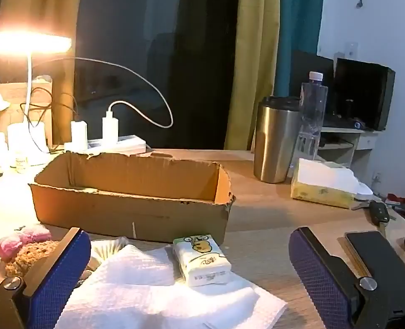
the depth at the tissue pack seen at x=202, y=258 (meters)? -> roughly 0.252 m
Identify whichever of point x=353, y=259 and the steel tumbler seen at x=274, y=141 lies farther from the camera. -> the steel tumbler seen at x=274, y=141
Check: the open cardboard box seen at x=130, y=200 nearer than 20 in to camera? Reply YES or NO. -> YES
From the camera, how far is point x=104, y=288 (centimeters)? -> roughly 19.0 cm
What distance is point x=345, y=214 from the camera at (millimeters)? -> roughly 404 mm
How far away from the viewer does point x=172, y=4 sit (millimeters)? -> roughly 928 mm
